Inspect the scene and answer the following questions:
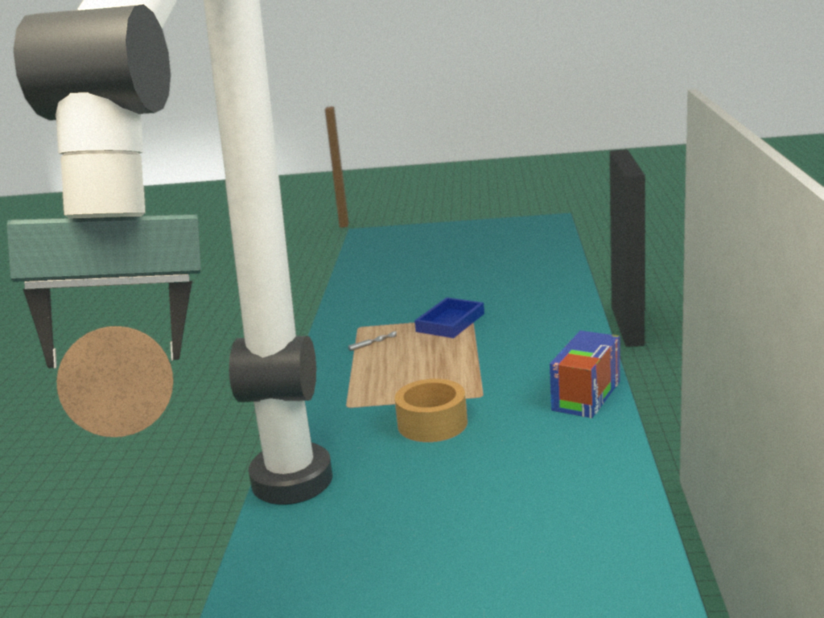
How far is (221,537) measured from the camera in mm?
2482

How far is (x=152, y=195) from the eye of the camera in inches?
233.58

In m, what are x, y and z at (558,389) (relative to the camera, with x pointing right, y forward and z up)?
(0.209, 1.352, -0.116)

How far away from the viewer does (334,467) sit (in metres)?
1.285

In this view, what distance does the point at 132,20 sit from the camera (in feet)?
2.321

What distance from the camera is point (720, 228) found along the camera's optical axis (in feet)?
6.238

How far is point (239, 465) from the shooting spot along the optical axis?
2.809 metres

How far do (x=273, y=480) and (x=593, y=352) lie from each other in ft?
1.617

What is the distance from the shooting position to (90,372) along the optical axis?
75.8cm

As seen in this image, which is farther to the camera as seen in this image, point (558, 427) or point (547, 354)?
point (547, 354)

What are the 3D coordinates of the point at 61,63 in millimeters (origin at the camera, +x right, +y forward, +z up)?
(-262, 704, 184)

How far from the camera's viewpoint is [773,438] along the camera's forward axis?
1622mm

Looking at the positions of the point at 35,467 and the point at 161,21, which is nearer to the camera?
the point at 161,21

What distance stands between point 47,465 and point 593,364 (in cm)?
214.6

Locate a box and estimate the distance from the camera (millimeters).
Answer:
[585,373], 1318 millimeters

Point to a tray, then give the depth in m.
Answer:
(449, 317), 1.717 m

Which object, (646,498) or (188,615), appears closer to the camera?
(646,498)

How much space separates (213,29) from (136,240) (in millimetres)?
412

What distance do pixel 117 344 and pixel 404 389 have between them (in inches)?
25.88
